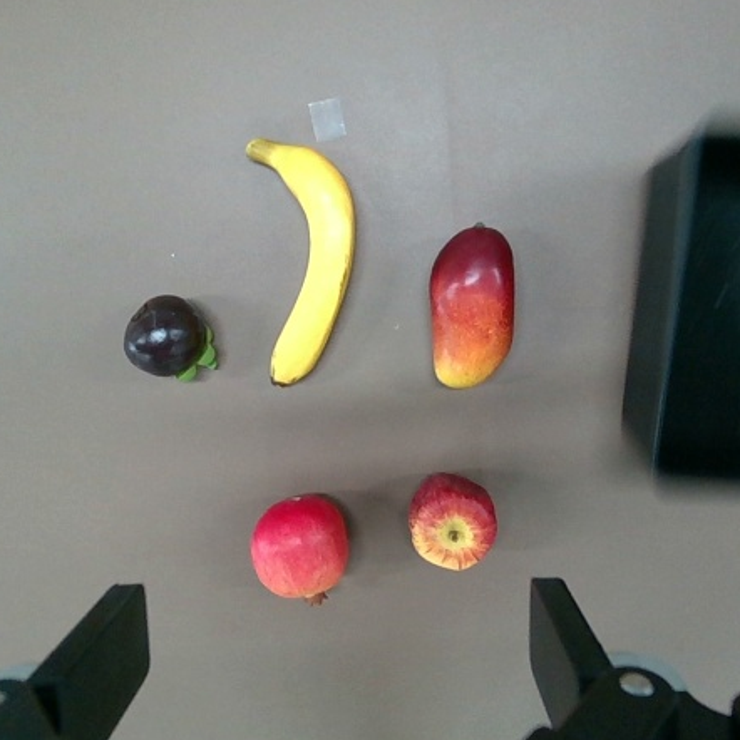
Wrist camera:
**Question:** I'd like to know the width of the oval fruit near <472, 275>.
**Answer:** Best guess: 5.9 cm.

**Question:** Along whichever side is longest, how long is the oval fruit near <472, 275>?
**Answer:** I'd guess 11.7 cm.

